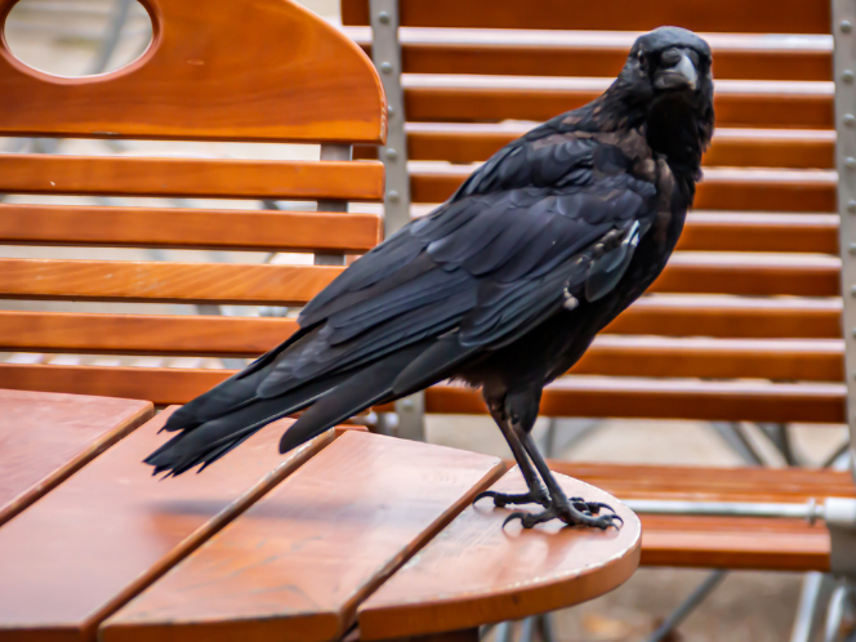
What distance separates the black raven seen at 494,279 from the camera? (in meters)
1.21
